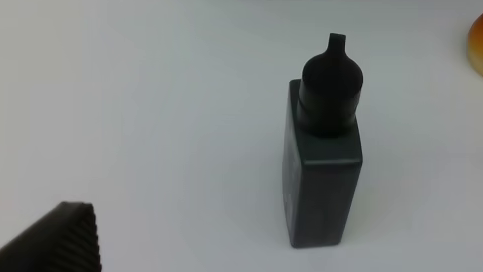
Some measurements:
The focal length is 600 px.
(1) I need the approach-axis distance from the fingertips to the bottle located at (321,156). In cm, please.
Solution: 15.1 cm
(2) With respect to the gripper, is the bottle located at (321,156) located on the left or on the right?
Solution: Right
